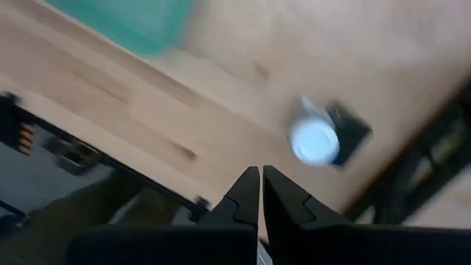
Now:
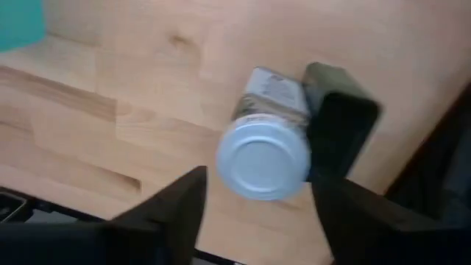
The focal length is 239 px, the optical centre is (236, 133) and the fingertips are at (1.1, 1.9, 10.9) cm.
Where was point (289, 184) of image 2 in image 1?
[326, 159]
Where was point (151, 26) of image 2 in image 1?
[245, 56]
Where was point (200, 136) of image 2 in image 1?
[254, 132]
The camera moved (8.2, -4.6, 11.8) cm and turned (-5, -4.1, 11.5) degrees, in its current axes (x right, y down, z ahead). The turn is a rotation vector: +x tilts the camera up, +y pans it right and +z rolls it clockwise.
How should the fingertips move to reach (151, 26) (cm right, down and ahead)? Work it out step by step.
Same point in image 1: (245, 56)
Lens distortion: small
Corrected for the turn = (245, 56) rotated by (5, 4.1, -11.5) degrees = (244, 30)
Shift in x = 244 - 151 = 93 px
Pixels from centre = 244 - 236 = 8 px
Depth = (focal length · move right - pixels from centre · move ahead) / shift = (239 · 8.2 - 8 · 11.8) / 93 = (1959.8 - 94.4) / 93 = 1865.4 / 93 = 20.1 cm
Right of the camera ≈ -7.3 cm
Down from the camera ≈ -9.1 cm
Offset = (right, down, depth) - fingertips = (-7.3, -9.1, 20.1) - (1.1, 1.9, 10.9) = (-8.4, -11.0, 9.2) cm
If I closed now, would that point be between the fingertips? no
